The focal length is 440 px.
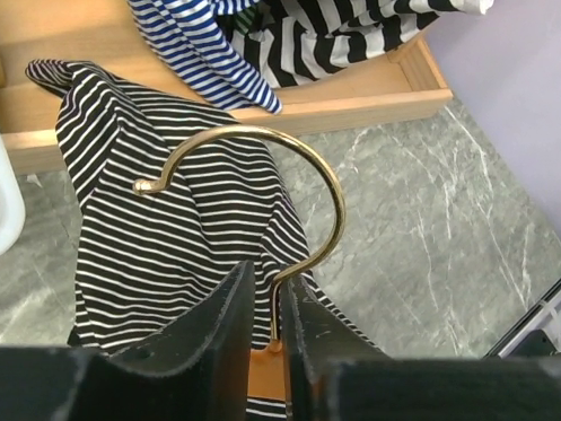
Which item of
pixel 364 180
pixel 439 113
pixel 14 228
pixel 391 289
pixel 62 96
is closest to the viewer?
pixel 14 228

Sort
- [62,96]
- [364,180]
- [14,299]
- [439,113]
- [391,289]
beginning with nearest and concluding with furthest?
1. [14,299]
2. [62,96]
3. [391,289]
4. [364,180]
5. [439,113]

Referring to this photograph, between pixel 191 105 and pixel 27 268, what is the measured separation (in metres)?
0.216

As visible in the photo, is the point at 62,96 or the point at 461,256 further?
the point at 461,256

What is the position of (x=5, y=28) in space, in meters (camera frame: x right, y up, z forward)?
(-0.291, 0.192, 0.469)

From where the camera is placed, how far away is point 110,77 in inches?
16.81

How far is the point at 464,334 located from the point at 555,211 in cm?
29.1

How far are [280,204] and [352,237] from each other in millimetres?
135

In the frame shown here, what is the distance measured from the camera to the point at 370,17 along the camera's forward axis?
431mm

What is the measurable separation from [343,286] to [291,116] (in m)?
0.201

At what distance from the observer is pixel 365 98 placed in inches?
21.67

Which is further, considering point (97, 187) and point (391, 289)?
point (391, 289)

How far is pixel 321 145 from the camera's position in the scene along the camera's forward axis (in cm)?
56.5

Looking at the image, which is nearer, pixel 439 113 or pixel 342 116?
pixel 342 116

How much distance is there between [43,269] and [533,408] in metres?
0.436

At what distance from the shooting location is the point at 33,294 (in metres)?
0.387

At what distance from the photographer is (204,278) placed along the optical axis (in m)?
0.411

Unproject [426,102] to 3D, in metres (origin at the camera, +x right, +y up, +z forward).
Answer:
(0.199, 0.148, 0.602)

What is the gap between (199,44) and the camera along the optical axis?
1.372 feet

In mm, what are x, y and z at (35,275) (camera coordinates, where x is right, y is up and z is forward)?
(-219, -59, 393)

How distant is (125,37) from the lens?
1.697ft

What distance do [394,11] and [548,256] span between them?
44.7 centimetres

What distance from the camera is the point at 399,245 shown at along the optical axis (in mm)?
548
